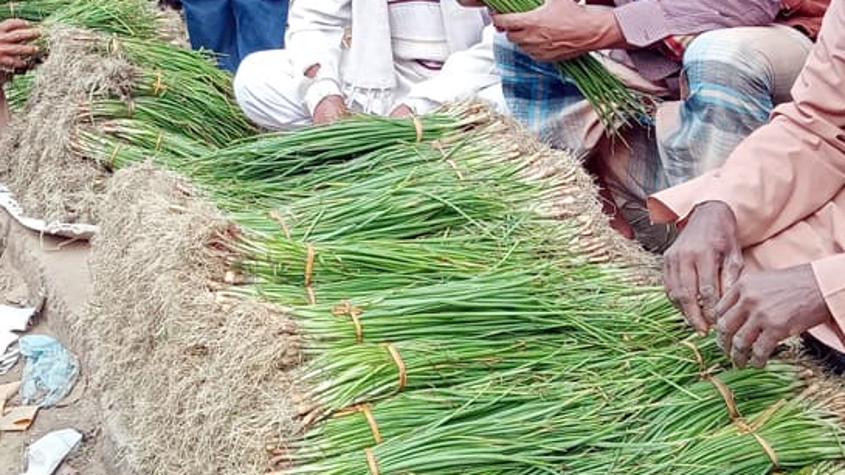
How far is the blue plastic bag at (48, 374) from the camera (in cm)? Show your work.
Opposite edges: (47, 334), (47, 407)
Real size ≈ 20.8 cm
Size in the image = 407 − 334 = 73 px
Focal length ≈ 1260 px
Depth = focal length × real size ÷ size in the image = 1260 × 20.8 ÷ 73 = 359.0 cm
